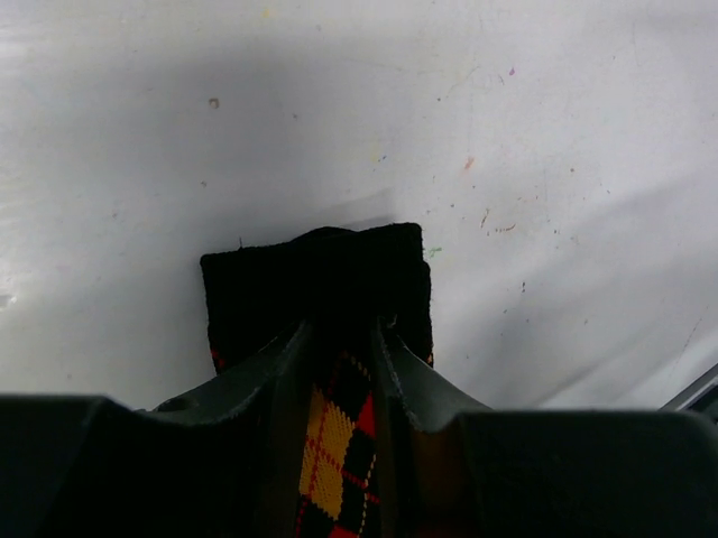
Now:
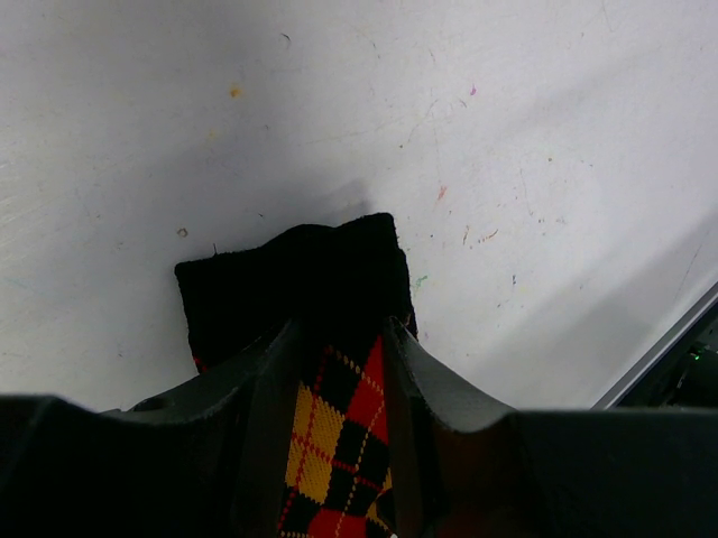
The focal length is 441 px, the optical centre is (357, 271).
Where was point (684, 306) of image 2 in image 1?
[681, 383]
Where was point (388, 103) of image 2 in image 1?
[434, 52]
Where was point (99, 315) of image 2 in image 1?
[105, 162]
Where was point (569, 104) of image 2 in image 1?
[595, 121]
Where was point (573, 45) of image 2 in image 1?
[605, 64]
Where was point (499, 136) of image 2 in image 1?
[529, 126]
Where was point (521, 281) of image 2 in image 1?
[529, 292]
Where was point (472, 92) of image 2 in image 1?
[511, 72]
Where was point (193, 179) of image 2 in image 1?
[237, 52]
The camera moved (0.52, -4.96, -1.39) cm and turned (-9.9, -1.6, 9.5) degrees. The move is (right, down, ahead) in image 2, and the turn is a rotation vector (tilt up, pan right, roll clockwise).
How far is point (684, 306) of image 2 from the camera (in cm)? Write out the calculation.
In image 1: (681, 383)
Lens distortion: small
With the camera's turn undone = (681, 383) rotated by (9.9, 1.6, -9.5) degrees = (702, 251)
Parallax in y = 251 − 306 = -55 px
Pixels from centre = 251 − 271 = -20 px
Depth = (focal length × move down − pixels from centre × move ahead) ÷ parallax = (441 × (-4.96) − (-20) × (-1.39)) ÷ (-55) = (-2187.36 − 27.8) ÷ (-55) = -2215.16 ÷ (-55) = 40.3 cm
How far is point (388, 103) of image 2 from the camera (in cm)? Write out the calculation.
In image 1: (434, 52)
Lens distortion: small
With the camera's turn undone = (434, 52) rotated by (9.9, 1.6, -9.5) degrees = (408, -67)
Parallax in y = -67 − 103 = -170 px
Pixels from centre = -67 − 271 = -338 px
Depth = (focal length × move down − pixels from centre × move ahead) ÷ parallax = (441 × (-4.96) − (-338) × (-1.39)) ÷ (-170) = (-2187.36 − 469.82) ÷ (-170) = -2657.18 ÷ (-170) = 15.6 cm
